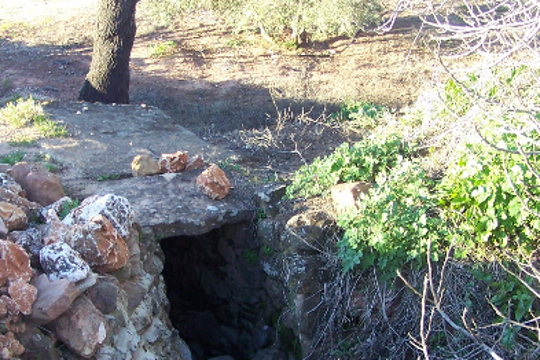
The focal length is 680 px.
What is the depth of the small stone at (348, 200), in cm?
555.7
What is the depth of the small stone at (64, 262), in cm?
466.4
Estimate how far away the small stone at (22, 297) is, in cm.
437.9
